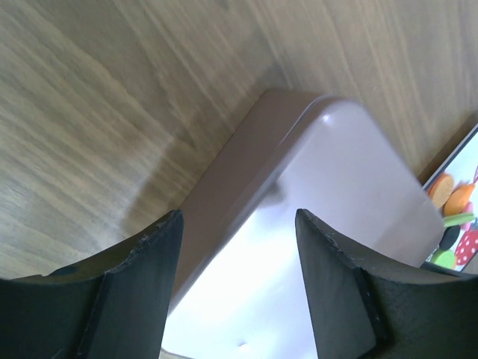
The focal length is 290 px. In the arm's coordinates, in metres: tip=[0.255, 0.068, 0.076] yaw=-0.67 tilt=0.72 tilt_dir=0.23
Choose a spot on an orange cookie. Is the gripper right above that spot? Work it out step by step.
Orange cookie: pixel (441, 191)
Spot straight below the gripper: (226, 207)
Error right in the image ≈ 0.317 m
Error up in the image ≈ -0.067 m, after correcting for the viewing angle (in raw pixels, the point is above the landing spot)
Image right, in the arm's axes = (cos(yaw), sin(yaw)) = (cos(-0.67), sin(-0.67)) = (0.784, -0.621)
Image up, in the arm's axes = (-sin(yaw), cos(yaw)) = (0.621, 0.784)
Move = error right × image right + error up × image up = 0.317 × (0.784, -0.621) + (-0.067) × (0.621, 0.784) = (0.207, -0.249) m
New position = tip + move = (0.255, 0.068) + (0.207, -0.249) = (0.462, -0.181) m
Length of the move = √(0.207² + (-0.249)²) = 0.324 m
Lined up (within 0.02 m)? 0.324 ≥ 0.02, so no
